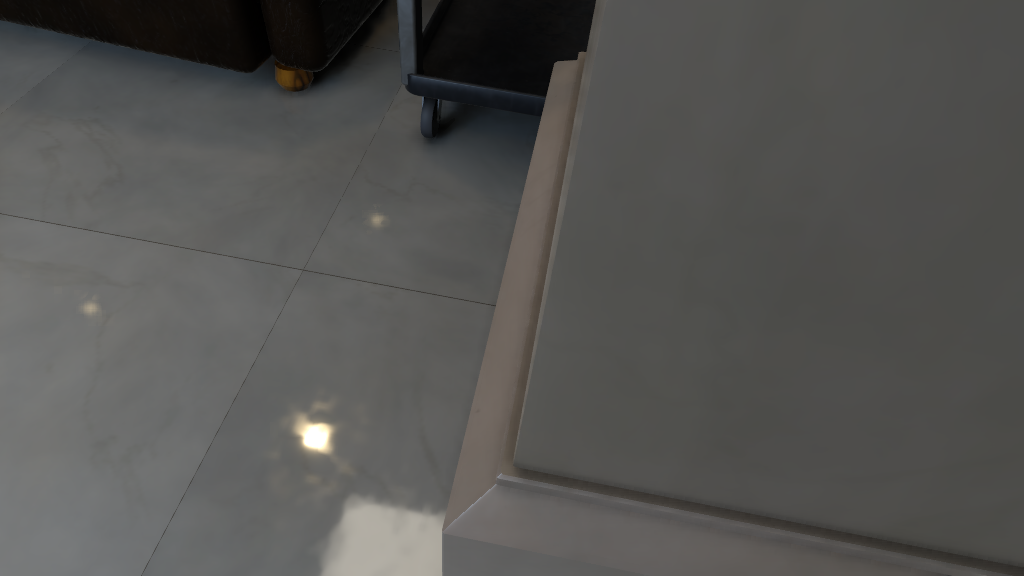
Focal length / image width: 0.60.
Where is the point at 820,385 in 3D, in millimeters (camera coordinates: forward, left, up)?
(387, -191, -61)

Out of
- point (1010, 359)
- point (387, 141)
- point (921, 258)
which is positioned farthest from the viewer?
point (387, 141)

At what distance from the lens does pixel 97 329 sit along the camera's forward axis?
1.052 meters

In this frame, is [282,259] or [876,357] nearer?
[876,357]

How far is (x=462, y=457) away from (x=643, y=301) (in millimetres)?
311

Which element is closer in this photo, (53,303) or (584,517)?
(584,517)

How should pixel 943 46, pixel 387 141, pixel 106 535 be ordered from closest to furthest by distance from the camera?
1. pixel 943 46
2. pixel 106 535
3. pixel 387 141

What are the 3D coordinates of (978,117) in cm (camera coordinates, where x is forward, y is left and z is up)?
(24.3, -18.2, 6.7)

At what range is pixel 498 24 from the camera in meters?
1.539

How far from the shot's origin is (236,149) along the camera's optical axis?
138.2 centimetres

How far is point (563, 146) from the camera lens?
849 mm

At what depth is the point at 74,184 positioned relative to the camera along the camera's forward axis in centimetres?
126.9

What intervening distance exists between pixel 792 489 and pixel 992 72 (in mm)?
357

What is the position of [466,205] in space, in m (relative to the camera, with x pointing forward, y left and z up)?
(1.327, 0.097, 0.176)

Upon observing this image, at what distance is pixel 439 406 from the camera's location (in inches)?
39.87

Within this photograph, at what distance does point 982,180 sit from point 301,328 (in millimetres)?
1008

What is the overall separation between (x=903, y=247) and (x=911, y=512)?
0.301m

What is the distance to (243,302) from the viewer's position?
1.114 meters

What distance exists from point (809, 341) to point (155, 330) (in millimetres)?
1049

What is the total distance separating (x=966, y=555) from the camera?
527mm

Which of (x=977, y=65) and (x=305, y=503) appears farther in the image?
(x=305, y=503)

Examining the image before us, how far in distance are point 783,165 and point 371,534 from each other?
2.584 feet

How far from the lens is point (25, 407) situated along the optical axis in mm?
952
